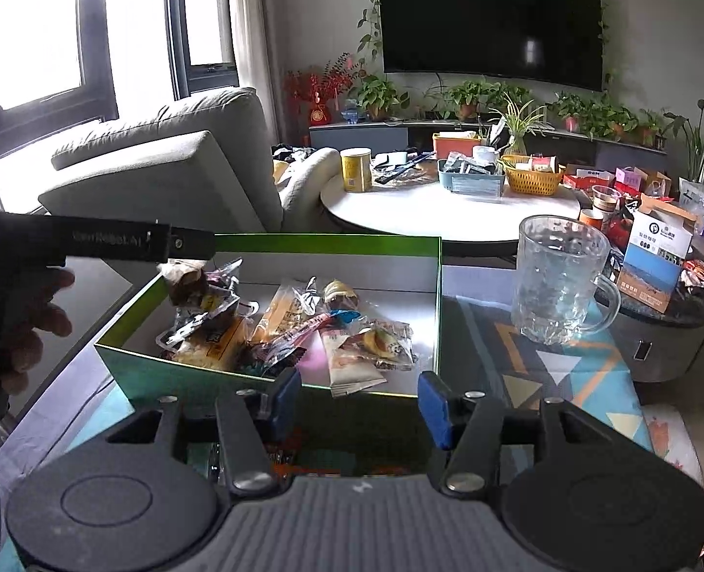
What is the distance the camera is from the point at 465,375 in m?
0.283

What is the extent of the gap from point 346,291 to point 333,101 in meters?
2.321

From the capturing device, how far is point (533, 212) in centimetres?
80.0

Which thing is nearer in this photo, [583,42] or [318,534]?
[318,534]

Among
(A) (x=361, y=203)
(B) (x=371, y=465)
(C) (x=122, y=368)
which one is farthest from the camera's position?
(A) (x=361, y=203)

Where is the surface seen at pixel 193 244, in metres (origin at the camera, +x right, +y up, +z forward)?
(-0.094, 0.025, 0.199)

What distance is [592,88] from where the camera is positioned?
72.39 inches

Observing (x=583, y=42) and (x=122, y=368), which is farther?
(x=583, y=42)

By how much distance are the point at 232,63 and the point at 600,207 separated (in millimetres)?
2242

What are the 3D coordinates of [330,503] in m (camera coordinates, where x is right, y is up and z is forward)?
(-0.004, -0.035, 0.051)

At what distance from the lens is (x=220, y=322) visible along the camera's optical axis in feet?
0.940

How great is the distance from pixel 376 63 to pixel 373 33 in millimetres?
223

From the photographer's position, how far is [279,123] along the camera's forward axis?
225.4 centimetres

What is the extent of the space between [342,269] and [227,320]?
0.471 feet

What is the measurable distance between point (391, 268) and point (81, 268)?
1.246m

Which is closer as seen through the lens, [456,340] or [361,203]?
[456,340]

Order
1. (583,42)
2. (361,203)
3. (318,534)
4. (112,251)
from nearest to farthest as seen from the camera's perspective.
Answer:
(318,534), (112,251), (361,203), (583,42)

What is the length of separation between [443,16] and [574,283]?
7.881 ft

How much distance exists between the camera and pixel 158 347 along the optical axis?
12.84 inches

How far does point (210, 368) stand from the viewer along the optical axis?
0.251 meters

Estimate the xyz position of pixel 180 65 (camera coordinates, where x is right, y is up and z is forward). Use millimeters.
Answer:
(-925, 1184, 1527)

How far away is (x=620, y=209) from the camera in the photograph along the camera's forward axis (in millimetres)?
770

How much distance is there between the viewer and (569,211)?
2.622ft
